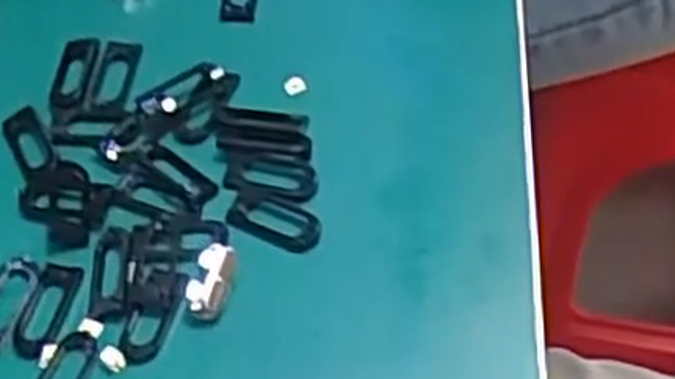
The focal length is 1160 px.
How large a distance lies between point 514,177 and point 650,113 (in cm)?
43.8

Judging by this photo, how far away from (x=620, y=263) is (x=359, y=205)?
83.7 centimetres

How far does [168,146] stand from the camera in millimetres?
353

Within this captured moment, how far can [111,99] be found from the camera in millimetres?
361

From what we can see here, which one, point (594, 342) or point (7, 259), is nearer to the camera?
point (7, 259)

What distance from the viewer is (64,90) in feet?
1.199

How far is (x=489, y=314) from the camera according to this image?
1.027ft

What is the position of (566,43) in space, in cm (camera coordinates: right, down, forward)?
(12.4, -7.9, 62.5)

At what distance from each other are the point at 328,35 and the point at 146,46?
0.059 m

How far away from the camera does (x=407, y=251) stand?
32.8cm

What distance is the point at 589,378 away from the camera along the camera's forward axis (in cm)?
51.7

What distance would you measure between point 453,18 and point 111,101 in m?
0.113

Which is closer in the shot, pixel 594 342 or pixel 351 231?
pixel 351 231

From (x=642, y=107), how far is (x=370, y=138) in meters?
0.435

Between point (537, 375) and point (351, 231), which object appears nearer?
point (537, 375)

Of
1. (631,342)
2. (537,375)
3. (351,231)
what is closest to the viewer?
(537,375)

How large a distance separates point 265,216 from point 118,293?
4.8 centimetres

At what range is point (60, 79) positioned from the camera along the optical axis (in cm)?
37.0

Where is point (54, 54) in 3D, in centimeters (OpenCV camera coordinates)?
(-9.2, -4.4, 37.8)

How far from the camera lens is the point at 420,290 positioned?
0.322 m

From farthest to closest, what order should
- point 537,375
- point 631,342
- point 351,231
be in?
point 631,342 → point 351,231 → point 537,375

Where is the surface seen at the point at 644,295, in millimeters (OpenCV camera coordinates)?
(307, 106, 1149)

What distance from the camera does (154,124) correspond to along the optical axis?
35.5cm
